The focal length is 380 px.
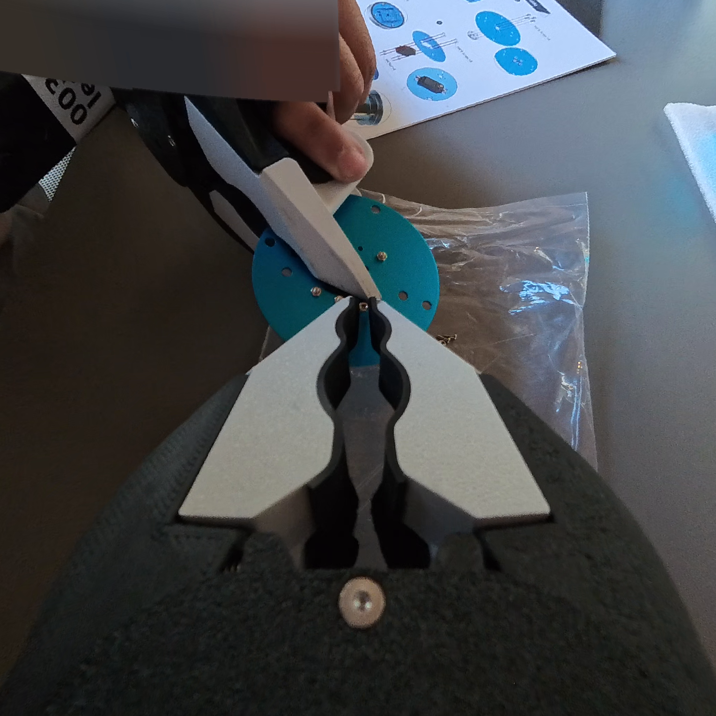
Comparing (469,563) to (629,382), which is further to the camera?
(629,382)

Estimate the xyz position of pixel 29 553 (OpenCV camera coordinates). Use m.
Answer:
(-0.141, 0.083, 0.170)

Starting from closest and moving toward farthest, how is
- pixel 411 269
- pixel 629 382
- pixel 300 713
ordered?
pixel 300 713 → pixel 411 269 → pixel 629 382

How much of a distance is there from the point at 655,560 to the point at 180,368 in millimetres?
202

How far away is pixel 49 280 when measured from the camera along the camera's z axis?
0.22m

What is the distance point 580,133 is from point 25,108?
332 mm

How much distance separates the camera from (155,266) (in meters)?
0.22

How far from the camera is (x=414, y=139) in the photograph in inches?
10.52

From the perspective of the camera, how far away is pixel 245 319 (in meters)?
0.21

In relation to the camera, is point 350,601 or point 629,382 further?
point 629,382

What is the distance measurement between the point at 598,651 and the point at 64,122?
239mm

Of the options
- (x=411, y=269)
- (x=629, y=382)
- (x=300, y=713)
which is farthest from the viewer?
(x=629, y=382)

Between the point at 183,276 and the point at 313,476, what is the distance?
19.0cm

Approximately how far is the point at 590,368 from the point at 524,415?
0.15 m

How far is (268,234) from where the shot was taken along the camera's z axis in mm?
158

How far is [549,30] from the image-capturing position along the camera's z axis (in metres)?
0.32

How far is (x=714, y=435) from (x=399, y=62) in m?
0.34

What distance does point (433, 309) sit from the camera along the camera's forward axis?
0.514 feet

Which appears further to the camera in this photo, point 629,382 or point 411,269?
point 629,382

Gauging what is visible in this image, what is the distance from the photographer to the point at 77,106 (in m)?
0.17

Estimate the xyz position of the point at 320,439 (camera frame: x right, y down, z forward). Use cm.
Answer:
(-0.8, 1.7, 7.9)

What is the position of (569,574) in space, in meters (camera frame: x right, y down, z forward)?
(0.031, 0.032, 0.057)

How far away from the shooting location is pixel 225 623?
50 mm
